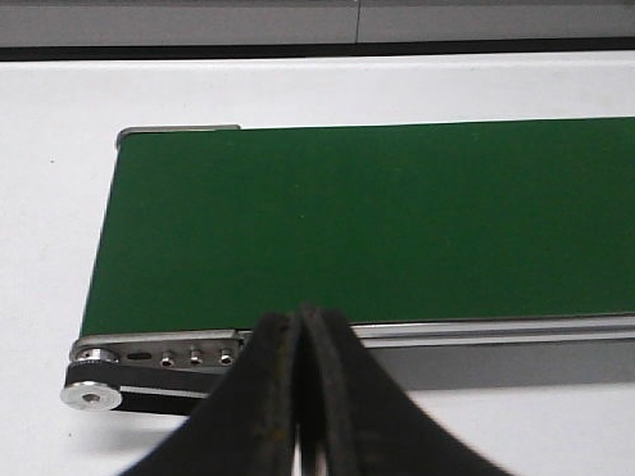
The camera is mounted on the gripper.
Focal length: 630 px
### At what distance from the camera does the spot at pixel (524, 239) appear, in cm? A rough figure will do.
36

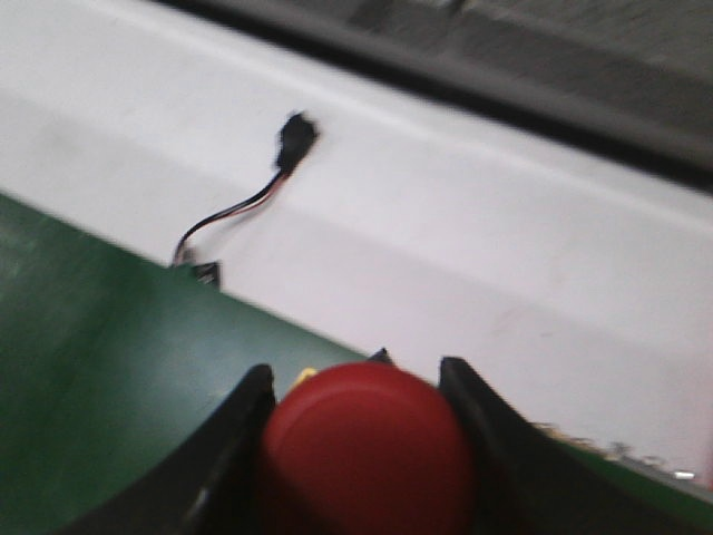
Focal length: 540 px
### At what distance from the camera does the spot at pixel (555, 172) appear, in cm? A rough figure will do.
34

